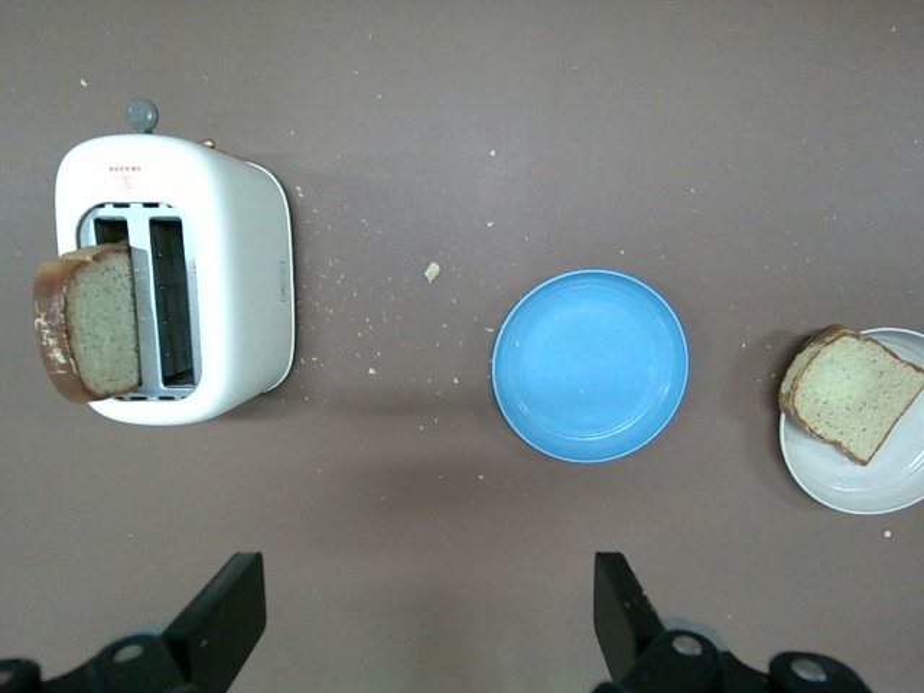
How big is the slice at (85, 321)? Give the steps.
Physical size ≈ 10.1 cm
Edges: (80, 250), (92, 400)
Apparent size = √((92 - 80)² + (400 - 250)²) = 150 px
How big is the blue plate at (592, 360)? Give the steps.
Physical size ≈ 19.8 cm
Edges: (493, 366), (687, 366)
Apparent size = 687 - 493 = 194 px
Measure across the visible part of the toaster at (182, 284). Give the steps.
Physical size ≈ 21.4 cm
Edges: (156, 134), (207, 418)
Apparent size = √((207 - 156)² + (418 - 134)²) = 289 px
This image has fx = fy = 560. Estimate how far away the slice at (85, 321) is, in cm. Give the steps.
Distance from the camera = focal length × physical size / apparent size = 560 × 10.1 / 150 = 37.7 cm
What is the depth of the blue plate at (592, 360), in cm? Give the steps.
Distance from the camera = focal length × physical size / apparent size = 560 × 19.8 / 194 = 57.2 cm
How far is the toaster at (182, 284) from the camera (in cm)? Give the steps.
Distance from the camera = focal length × physical size / apparent size = 560 × 21.4 / 289 = 41.5 cm
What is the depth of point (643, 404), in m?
0.585
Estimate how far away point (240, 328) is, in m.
0.441
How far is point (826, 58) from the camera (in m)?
0.539
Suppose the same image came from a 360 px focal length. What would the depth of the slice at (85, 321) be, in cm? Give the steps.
Distance from the camera = focal length × physical size / apparent size = 360 × 10.1 / 150 = 24.2 cm
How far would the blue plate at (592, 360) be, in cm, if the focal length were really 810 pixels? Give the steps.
Distance from the camera = focal length × physical size / apparent size = 810 × 19.8 / 194 = 82.7 cm
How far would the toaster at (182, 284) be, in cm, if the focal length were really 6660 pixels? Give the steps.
Distance from the camera = focal length × physical size / apparent size = 6660 × 21.4 / 289 = 493.2 cm
